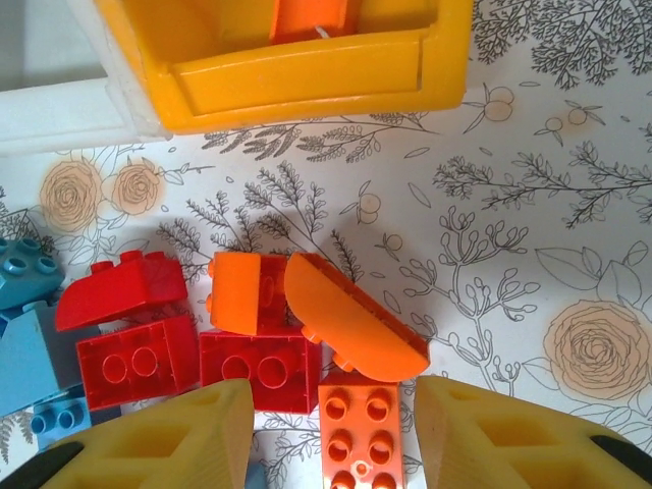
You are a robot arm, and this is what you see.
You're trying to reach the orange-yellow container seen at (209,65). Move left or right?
Left.
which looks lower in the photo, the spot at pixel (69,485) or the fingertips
The spot at pixel (69,485).
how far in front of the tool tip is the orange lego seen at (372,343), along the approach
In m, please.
0.044 m.
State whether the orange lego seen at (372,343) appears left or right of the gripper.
Right.
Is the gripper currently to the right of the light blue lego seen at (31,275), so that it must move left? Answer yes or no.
Yes.
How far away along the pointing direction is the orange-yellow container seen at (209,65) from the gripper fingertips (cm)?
9.1 cm.
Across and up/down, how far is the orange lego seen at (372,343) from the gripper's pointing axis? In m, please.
Right by 0.015 m and down by 0.020 m.
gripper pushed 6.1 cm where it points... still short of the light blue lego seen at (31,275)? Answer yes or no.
Yes.
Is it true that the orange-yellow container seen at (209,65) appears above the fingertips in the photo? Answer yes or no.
Yes.
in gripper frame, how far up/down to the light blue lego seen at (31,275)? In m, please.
Down by 0.024 m.
